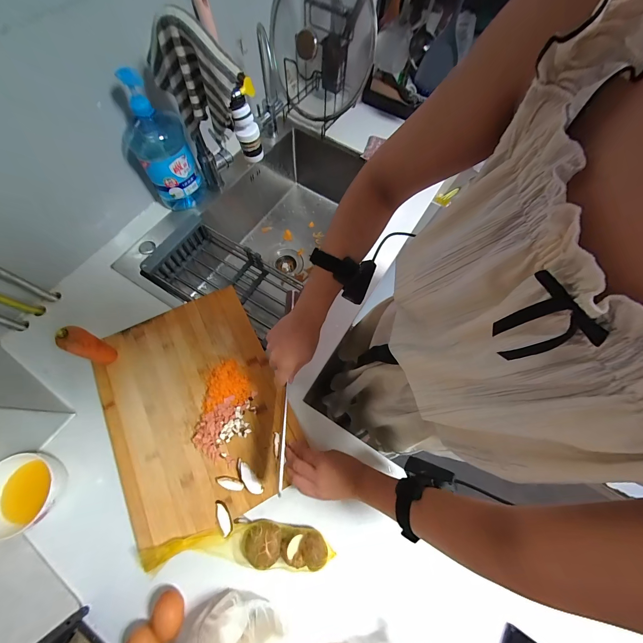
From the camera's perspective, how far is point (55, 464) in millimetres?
469

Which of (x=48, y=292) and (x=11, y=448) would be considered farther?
(x=48, y=292)

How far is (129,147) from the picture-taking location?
55.7cm

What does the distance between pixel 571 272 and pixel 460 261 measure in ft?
0.299

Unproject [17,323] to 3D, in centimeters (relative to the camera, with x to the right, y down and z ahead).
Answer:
(-62.8, 0.3, 57.4)

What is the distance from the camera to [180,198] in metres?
0.677

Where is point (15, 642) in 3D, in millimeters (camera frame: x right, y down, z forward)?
(-375, 392, 339)

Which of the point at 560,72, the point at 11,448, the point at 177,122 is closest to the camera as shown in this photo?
the point at 560,72

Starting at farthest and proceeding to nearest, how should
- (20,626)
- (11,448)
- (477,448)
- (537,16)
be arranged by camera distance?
1. (11,448)
2. (20,626)
3. (477,448)
4. (537,16)

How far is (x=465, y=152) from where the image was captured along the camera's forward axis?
0.927 ft

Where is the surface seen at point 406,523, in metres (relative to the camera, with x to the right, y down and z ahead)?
(0.111, 0.265, 0.363)

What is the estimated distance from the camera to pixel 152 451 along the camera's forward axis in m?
0.488

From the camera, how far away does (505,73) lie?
21.8 cm

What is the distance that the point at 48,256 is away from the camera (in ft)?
2.231

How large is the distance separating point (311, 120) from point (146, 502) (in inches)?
40.61

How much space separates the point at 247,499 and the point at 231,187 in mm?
747

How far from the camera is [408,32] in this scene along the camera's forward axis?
67.9cm

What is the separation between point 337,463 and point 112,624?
0.415 m

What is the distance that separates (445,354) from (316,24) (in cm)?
94.3

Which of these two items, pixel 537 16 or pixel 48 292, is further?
pixel 48 292

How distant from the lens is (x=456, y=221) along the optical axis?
26.3 centimetres

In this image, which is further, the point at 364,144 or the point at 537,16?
the point at 364,144

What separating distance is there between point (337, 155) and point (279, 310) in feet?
1.964
